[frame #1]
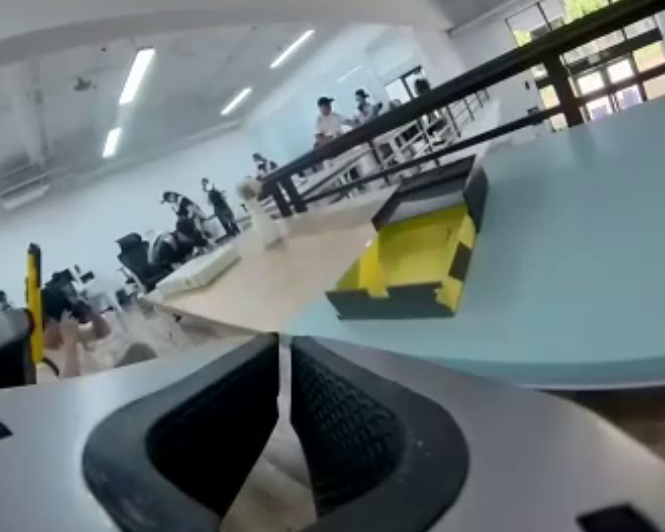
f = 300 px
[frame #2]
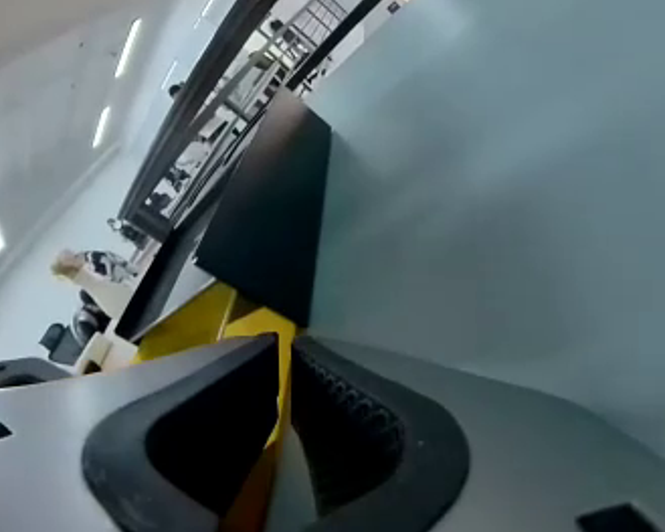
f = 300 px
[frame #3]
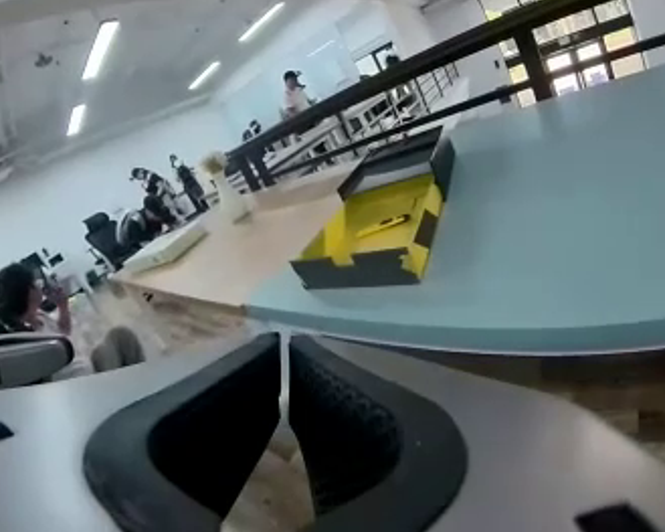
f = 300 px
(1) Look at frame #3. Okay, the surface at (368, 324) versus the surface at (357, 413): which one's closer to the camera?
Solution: surface at (357, 413)
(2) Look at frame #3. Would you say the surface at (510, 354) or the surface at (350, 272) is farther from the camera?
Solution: surface at (350, 272)
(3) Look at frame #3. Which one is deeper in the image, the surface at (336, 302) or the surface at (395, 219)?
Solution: surface at (395, 219)
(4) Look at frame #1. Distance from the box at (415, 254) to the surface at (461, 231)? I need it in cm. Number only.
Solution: 11.7
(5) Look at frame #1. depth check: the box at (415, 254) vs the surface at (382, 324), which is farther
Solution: box at (415, 254)
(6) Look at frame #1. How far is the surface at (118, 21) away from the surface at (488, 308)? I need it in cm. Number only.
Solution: 197.9
